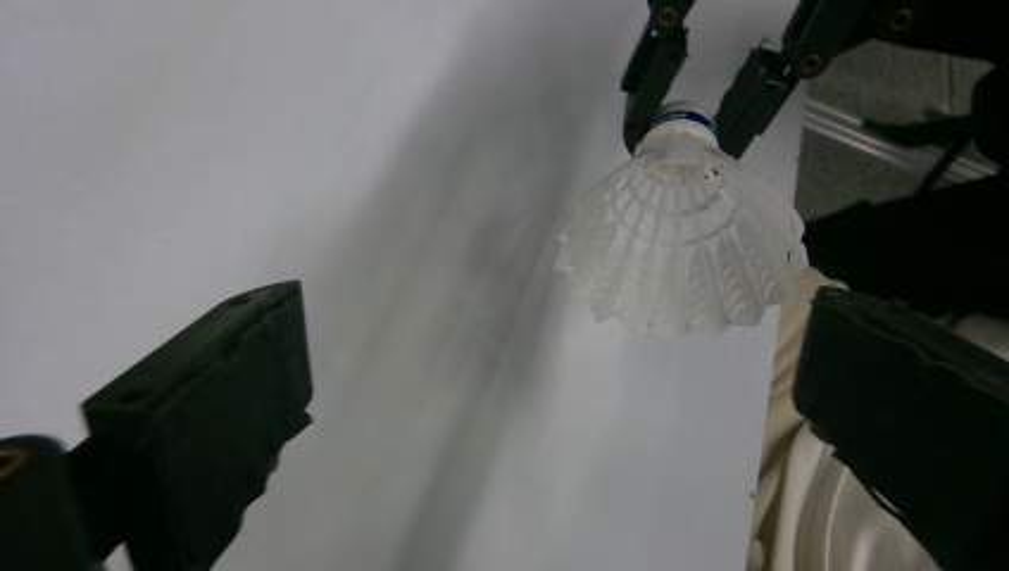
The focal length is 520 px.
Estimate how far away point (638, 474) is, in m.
0.226
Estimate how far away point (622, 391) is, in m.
0.240
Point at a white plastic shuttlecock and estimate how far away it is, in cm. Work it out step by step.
Pixel: (681, 255)
Edge pixels: (612, 172), (751, 325)
Size in the image = sqrt((751 - 612)^2 + (325 - 172)^2) = 207 px
Real size ≈ 6.3 cm
Distance from the camera = focal length * real size / size in the image = 520 * 6.3 / 207 = 15.8 cm
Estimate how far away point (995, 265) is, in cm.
31.5
